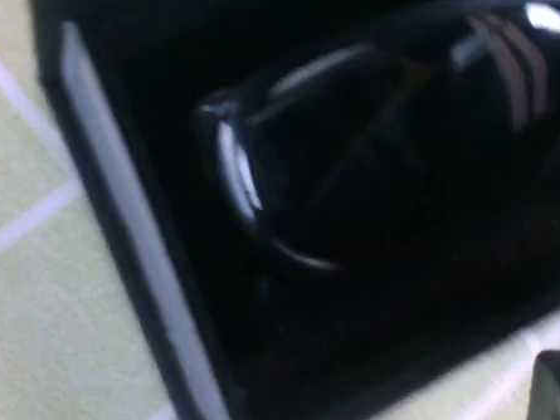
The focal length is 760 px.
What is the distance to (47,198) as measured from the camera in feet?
0.443

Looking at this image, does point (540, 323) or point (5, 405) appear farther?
point (540, 323)

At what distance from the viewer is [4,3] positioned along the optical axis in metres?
0.137

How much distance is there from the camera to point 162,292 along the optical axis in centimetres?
13.2

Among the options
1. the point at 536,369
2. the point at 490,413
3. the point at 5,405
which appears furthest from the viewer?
the point at 490,413

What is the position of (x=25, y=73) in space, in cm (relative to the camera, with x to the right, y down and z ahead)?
(-4.4, -2.4, 13.6)

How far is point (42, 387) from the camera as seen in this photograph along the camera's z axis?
132 millimetres

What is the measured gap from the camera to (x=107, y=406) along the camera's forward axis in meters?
0.134

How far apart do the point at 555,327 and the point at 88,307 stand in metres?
0.094

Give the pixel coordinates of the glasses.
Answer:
(410, 128)

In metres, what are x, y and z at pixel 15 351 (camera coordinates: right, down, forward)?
(-0.045, 0.024, 0.132)

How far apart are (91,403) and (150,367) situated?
12 millimetres

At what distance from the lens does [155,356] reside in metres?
0.136

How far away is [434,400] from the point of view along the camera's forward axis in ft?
0.488

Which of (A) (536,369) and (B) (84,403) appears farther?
(B) (84,403)

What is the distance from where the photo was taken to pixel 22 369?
132 millimetres

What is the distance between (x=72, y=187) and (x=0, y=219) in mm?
13
